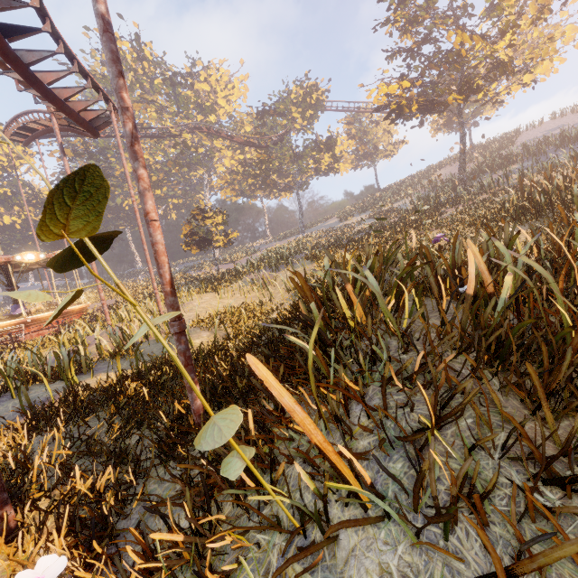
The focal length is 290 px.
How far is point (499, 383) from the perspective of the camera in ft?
6.77

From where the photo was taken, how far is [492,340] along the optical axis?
7.28 feet

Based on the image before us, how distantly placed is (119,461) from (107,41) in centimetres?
527

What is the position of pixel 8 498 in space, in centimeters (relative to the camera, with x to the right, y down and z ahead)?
(-298, 222, 307)

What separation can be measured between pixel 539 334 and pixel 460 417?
5.11ft

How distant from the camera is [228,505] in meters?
2.31

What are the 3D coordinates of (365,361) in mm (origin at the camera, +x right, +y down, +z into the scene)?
(713, 679, 2699)

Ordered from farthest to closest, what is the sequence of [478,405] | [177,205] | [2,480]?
[177,205] > [2,480] > [478,405]

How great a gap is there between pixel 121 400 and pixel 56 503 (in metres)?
2.53

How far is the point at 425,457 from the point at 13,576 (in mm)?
3910

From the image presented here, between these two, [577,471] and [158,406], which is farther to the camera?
[158,406]

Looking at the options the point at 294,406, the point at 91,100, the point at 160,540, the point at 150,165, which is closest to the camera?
the point at 294,406

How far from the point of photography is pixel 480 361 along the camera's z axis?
1.94m

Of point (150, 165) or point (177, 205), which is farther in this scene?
point (177, 205)

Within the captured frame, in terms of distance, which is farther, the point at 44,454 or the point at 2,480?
the point at 44,454

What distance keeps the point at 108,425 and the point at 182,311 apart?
9109 millimetres

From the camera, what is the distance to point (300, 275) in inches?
120

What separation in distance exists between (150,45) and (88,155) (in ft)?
68.9

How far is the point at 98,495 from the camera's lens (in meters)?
3.38

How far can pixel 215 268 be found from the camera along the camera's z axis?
39.4 metres

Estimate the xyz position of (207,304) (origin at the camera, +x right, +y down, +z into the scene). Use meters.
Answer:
(-4.05, 0.78, 14.33)

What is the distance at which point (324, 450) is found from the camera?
55.4 inches

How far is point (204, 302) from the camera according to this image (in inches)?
575
